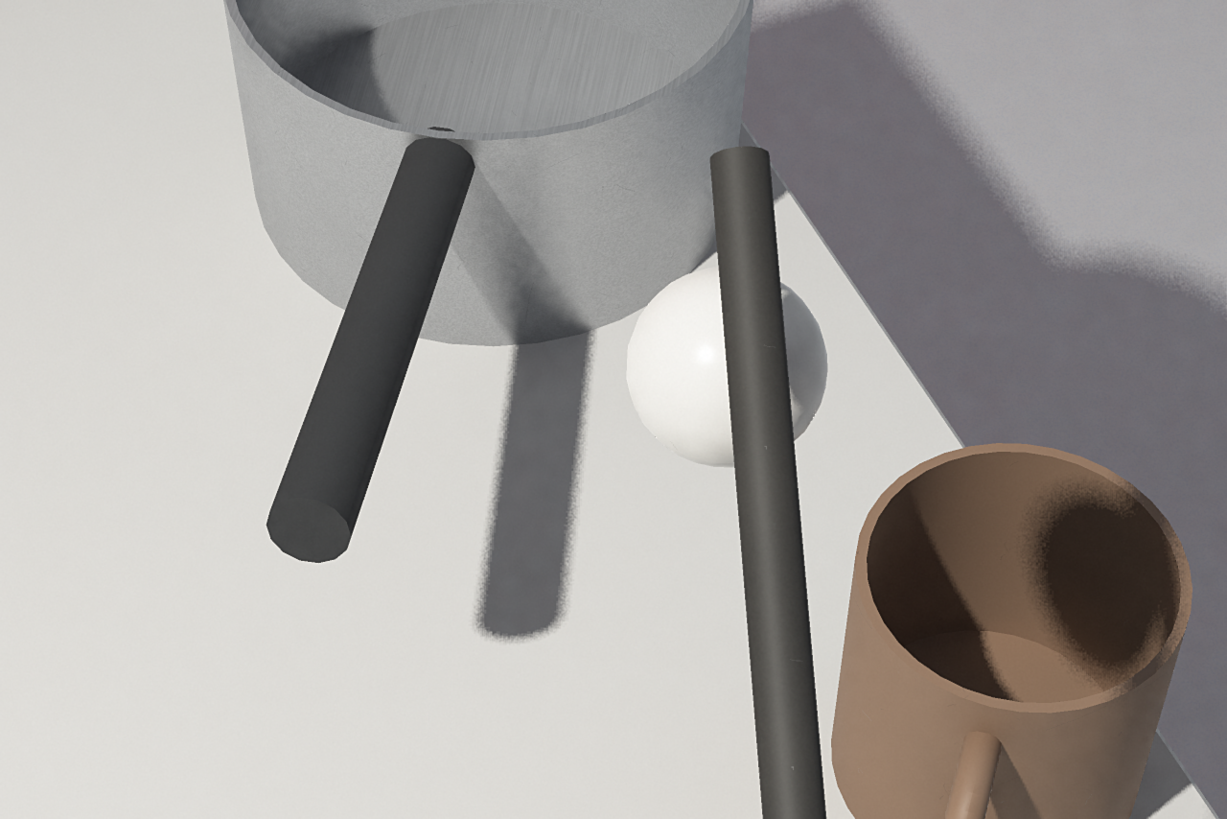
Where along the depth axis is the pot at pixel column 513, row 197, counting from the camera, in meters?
0.838
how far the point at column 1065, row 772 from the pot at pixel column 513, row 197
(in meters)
0.248
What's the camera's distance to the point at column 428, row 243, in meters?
0.782
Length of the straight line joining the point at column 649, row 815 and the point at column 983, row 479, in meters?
0.134
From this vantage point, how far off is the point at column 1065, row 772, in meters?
0.721
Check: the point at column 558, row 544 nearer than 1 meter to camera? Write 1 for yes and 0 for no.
1
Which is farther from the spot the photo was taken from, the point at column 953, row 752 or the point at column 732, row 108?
point at column 732, row 108
